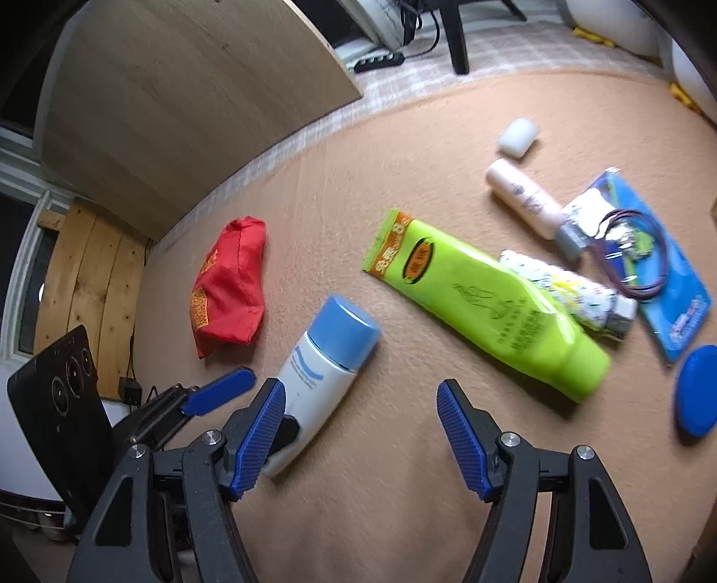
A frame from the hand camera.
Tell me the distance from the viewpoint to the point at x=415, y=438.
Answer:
5.8 inches.
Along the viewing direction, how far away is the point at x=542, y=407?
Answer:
4.5 inches.
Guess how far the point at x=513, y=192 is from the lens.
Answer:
5.0 inches.
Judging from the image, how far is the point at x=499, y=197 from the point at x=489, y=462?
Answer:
5.9 inches.
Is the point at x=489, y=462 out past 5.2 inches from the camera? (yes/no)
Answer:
No.
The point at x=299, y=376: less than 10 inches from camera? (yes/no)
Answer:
Yes.
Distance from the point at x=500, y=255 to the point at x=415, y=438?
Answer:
4.5 inches.
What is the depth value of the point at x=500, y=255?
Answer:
5.2 inches.
